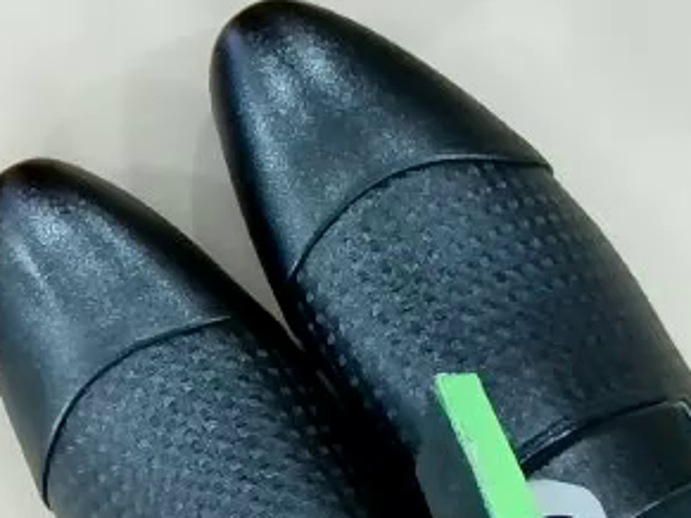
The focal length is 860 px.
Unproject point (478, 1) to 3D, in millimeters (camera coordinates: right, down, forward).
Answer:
(43, -79, 259)

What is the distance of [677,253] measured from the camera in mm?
263

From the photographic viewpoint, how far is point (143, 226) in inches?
8.60

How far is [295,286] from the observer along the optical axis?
0.21 m

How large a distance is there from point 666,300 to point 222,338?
0.14 m

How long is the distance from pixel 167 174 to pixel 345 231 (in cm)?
7.1

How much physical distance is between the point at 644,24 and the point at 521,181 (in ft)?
0.30

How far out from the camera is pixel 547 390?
0.18 meters

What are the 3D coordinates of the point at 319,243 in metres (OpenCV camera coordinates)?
(-0.006, -0.004, 0.209)

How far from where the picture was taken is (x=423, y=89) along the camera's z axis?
222mm

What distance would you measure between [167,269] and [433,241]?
6.6 cm

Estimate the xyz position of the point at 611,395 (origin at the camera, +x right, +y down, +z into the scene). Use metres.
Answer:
(0.060, 0.031, 0.186)

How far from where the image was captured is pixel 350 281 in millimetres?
205

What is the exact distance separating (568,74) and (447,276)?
98 millimetres

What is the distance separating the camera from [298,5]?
8.90 inches

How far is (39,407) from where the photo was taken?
0.684ft

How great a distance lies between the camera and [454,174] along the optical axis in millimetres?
211

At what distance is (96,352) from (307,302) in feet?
0.17
